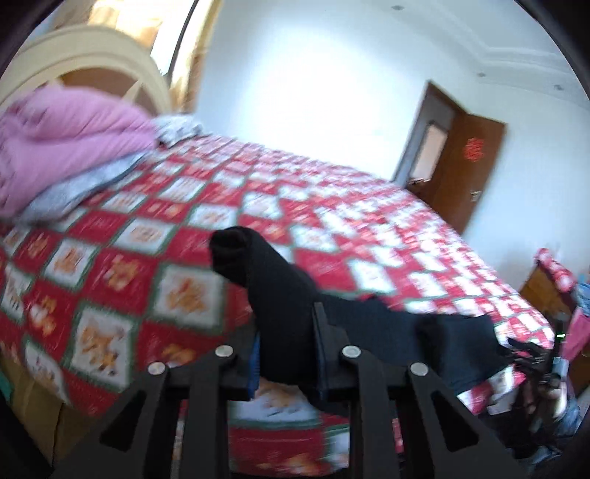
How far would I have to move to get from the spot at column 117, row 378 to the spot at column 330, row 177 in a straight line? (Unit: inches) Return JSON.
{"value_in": 41.8}

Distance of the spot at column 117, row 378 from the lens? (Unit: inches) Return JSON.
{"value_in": 5.8}

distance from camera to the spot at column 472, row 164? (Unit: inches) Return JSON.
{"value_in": 78.8}

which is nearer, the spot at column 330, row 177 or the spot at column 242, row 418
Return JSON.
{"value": "spot at column 242, row 418"}

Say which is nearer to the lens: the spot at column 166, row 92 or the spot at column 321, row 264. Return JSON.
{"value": "spot at column 321, row 264"}

